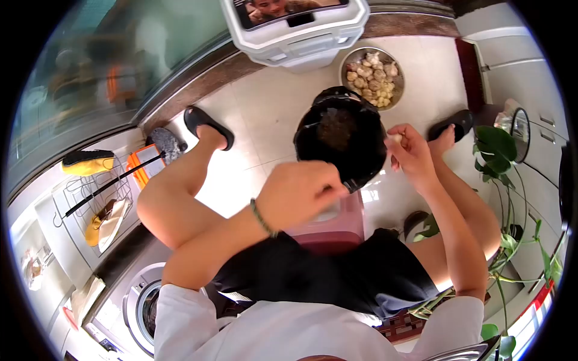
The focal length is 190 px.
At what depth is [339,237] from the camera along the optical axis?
516 mm

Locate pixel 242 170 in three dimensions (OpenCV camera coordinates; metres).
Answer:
(-0.203, -0.072, 0.747)

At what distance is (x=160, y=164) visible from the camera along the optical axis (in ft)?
2.404

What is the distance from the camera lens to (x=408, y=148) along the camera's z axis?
0.936 ft

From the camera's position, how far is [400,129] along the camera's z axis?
28.4 centimetres

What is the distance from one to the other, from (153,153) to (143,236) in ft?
1.289

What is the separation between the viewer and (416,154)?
255 mm

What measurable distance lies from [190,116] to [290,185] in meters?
0.697

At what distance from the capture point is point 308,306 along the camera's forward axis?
0.937 ft

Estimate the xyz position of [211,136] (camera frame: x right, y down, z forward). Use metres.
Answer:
(-0.307, -0.196, 0.646)

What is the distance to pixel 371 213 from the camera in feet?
2.429

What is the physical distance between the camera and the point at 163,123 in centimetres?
72.4

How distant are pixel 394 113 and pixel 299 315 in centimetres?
64.2

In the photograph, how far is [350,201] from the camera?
0.627 m

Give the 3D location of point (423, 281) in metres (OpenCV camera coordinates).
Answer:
(0.292, 0.208, 0.289)
